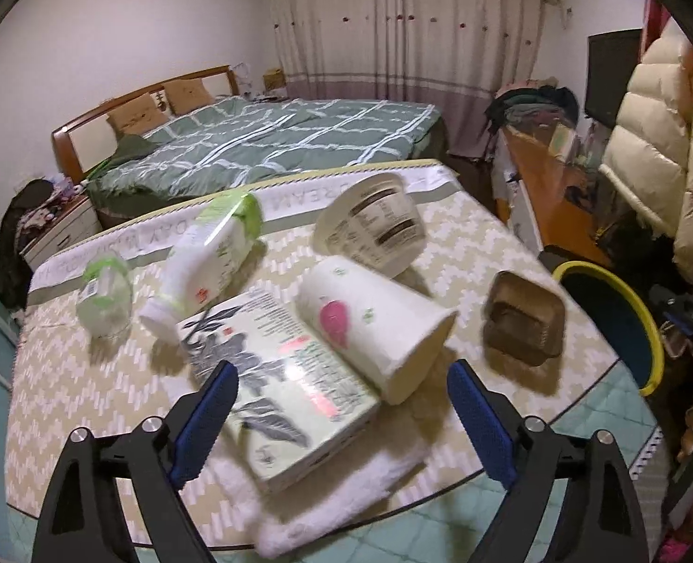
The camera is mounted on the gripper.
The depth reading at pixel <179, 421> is seven centimetres.
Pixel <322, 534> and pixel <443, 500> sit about seven centimetres from each other.
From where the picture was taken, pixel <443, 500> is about twelve centimetres away.
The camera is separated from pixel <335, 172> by thirty-six centimetres.
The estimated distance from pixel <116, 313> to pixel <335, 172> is thirty centimetres.
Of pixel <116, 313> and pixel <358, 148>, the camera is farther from pixel <358, 148>.
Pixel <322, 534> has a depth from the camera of ten centimetres.
